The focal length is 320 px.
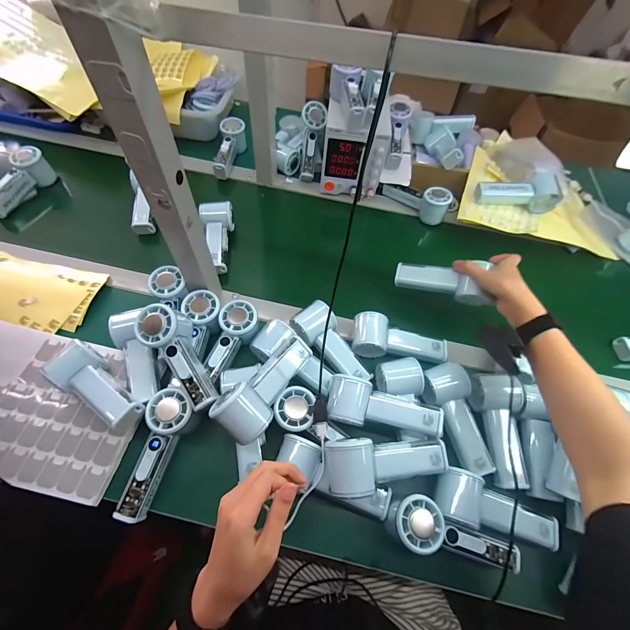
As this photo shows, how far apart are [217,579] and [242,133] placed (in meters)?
0.831

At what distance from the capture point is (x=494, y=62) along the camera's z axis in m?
0.231

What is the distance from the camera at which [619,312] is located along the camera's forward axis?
748mm

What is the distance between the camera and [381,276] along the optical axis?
2.753ft

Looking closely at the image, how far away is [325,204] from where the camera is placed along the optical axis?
29.55 inches

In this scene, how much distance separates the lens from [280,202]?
0.828 m

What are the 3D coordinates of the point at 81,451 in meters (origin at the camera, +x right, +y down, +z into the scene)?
(-0.309, 0.180, 0.416)

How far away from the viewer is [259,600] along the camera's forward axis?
1.003 feet

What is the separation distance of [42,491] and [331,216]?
0.703 m

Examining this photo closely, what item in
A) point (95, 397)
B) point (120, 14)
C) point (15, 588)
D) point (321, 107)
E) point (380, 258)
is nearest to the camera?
point (120, 14)

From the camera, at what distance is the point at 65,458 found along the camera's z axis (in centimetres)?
41.2

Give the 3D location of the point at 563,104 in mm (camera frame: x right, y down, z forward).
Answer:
(1283, -1087, 1631)

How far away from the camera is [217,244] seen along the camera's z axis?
598 millimetres

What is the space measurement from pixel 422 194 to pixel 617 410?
52.8 cm

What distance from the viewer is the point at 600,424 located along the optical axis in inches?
12.03

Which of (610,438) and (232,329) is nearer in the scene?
(610,438)

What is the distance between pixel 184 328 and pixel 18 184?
0.543 metres

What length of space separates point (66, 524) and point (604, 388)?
0.807 metres

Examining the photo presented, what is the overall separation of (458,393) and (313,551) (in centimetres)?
28.7

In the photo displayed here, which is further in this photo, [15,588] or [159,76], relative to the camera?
[159,76]

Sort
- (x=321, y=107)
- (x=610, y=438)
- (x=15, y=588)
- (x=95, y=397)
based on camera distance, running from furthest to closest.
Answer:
(x=321, y=107) → (x=15, y=588) → (x=95, y=397) → (x=610, y=438)

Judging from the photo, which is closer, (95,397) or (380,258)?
(95,397)

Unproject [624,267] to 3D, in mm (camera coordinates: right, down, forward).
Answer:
(684, -105, 696)
